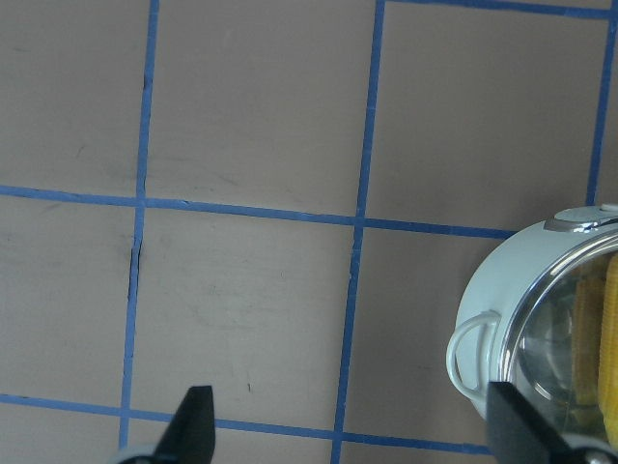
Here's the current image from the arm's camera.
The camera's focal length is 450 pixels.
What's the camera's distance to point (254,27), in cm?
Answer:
47.4
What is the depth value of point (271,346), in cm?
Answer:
49.3
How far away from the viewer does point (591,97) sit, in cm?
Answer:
46.7
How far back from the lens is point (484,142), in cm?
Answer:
47.3
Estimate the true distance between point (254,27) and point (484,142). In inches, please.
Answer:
10.7
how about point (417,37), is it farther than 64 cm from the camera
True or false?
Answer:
false
